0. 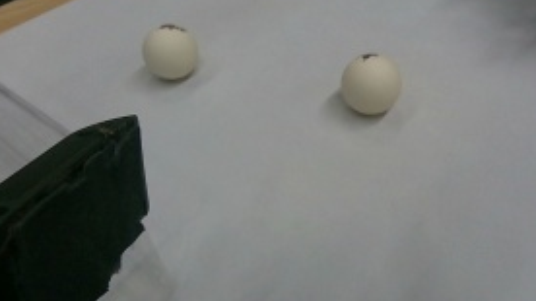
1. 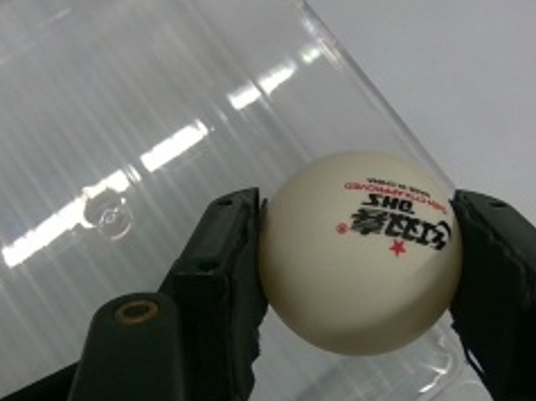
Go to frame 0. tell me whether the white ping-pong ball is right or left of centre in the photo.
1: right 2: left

1

